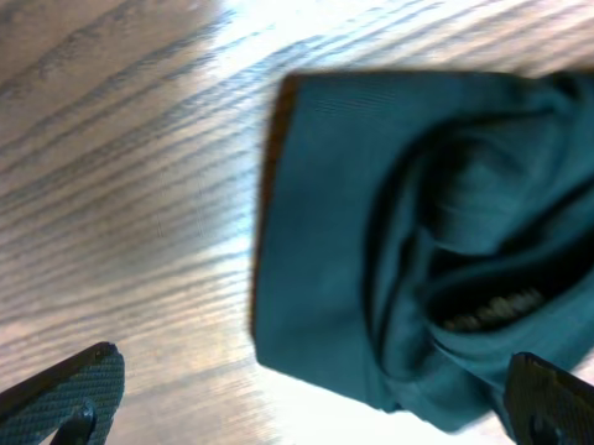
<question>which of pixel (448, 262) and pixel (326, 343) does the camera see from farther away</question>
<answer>pixel (326, 343)</answer>
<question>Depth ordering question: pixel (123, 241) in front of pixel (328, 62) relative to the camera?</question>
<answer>No.</answer>
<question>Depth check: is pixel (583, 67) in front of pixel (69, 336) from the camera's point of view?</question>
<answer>Yes.</answer>
